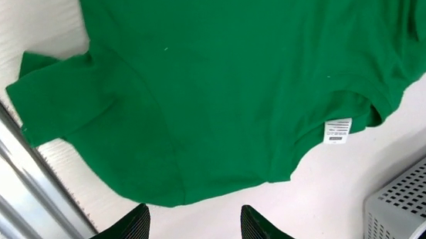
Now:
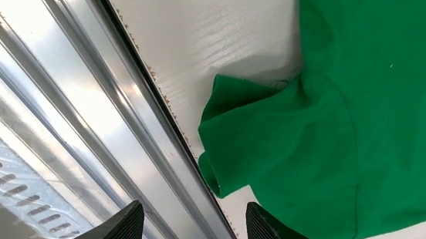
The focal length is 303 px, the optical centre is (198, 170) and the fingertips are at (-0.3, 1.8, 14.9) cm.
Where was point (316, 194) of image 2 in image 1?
[141, 160]
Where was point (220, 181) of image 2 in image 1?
[25, 125]
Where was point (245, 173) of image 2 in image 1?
[52, 123]
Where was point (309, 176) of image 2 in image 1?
[129, 142]
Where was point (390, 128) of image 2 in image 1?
[184, 99]
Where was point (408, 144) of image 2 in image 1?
[205, 114]
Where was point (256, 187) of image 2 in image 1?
[82, 152]
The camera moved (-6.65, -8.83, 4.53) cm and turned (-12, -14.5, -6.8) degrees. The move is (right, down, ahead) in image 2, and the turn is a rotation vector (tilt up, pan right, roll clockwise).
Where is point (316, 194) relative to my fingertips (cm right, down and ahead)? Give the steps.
Same point in image 1: (141, 160)
Lens distortion: small
Corrected for the turn = (141, 160) rotated by (12, 14.5, 6.8) degrees = (223, 93)
Shift in y = 93 − 194 = -101 px
Pixels from centre = 93 − 170 = -77 px
Depth = (focal length × move down − pixels from centre × move ahead) ÷ shift = (303 × (-8.83) − (-77) × 4.53) ÷ (-101) = (-2675.49 − (-348.81)) ÷ (-101) = -2326.68 ÷ (-101) = 23.0 cm
Right of the camera = (x − centre x) × depth ÷ focal length = (316 − 198) × 23.0 ÷ 303 = 9.0 cm
Down from the camera = (y − centre y) × depth ÷ focal length = (194 − 170) × 23.0 ÷ 303 = 1.8 cm
From the fingertips = (right, down, depth) − fingertips = (9.0, 1.8, 23.0) − (-0.3, 1.8, 14.9) = (9.3, 0.0, 8.1) cm
Would closing now pinch that exact spot? no
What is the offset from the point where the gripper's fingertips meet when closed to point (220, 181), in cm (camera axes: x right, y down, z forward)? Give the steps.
Same point in image 1: (25, 125)
Lens distortion: small
Corrected for the turn = (25, 125) rotated by (12, 14.5, 6.8) degrees = (118, 50)
Shift in y = 50 − 181 = -131 px
Pixels from centre = 50 − 170 = -120 px
Depth = (focal length × move down − pixels from centre × move ahead) ÷ shift = (303 × (-8.83) − (-120) × 4.53) ÷ (-131) = (-2675.49 − (-543.6)) ÷ (-131) = -2131.89 ÷ (-131) = 16.3 cm
Right of the camera = (x − centre x) × depth ÷ focal length = (220 − 198) × 16.3 ÷ 303 = 1.2 cm
Down from the camera = (y − centre y) × depth ÷ focal length = (181 − 170) × 16.3 ÷ 303 = 0.6 cm
From the fingertips = (right, down, depth) − fingertips = (1.2, 0.6, 16.3) − (-0.3, 1.8, 14.9) = (1.5, -1.2, 1.4) cm
Would closing now pinch that exact spot? no
